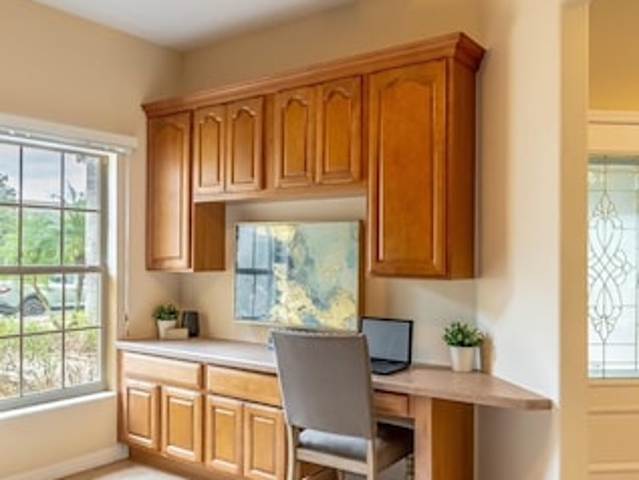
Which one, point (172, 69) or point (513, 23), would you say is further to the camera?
point (172, 69)

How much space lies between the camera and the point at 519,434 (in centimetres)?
254

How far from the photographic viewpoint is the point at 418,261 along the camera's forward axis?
2.73m

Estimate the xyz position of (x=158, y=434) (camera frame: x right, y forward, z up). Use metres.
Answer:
(-0.98, 3.34, -1.18)

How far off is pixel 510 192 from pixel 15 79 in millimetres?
2692

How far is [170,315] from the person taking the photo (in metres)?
3.74

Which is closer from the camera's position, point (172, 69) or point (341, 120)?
point (341, 120)

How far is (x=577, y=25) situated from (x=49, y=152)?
2835mm

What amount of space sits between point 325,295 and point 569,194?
1.45 m

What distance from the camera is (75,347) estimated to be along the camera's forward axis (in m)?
3.45

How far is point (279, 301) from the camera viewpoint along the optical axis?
3459 millimetres

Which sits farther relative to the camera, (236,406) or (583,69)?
(236,406)

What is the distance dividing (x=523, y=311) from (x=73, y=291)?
8.52 ft

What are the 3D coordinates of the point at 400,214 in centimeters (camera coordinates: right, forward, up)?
(38, 279, 12)

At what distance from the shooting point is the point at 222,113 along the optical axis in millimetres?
3443

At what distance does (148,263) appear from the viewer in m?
3.76

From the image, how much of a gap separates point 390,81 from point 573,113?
35.0 inches

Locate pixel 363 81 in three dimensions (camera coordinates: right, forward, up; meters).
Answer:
(0.21, 2.91, 0.80)

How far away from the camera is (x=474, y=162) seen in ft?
9.40

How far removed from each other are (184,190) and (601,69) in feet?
8.13

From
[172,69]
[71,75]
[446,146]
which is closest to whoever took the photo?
[446,146]

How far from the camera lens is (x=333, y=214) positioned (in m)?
3.33

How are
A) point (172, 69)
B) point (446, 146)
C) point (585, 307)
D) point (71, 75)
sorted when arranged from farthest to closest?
point (172, 69)
point (71, 75)
point (446, 146)
point (585, 307)
